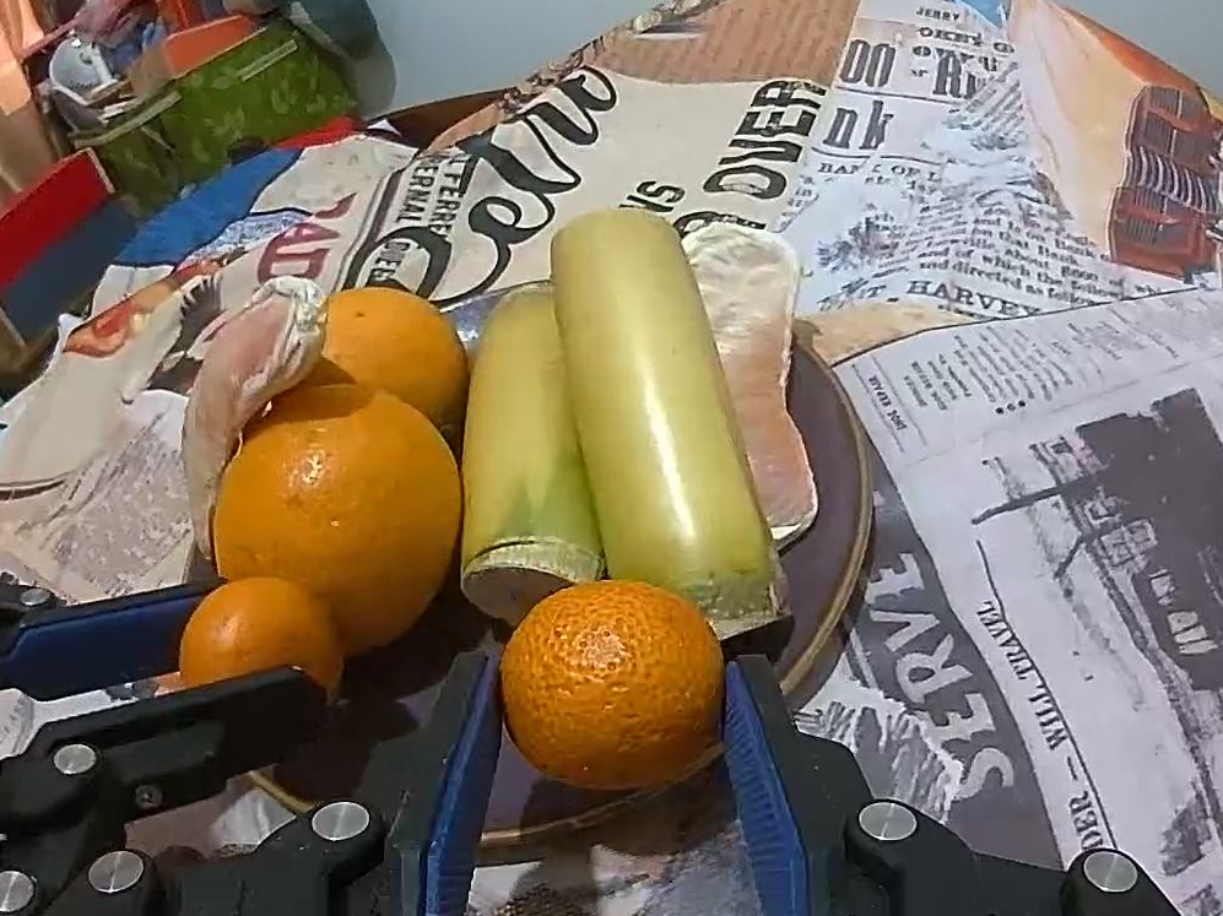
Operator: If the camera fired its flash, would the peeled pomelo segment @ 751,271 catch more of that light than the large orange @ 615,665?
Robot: No
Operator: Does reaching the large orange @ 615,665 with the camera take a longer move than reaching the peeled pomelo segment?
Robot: No
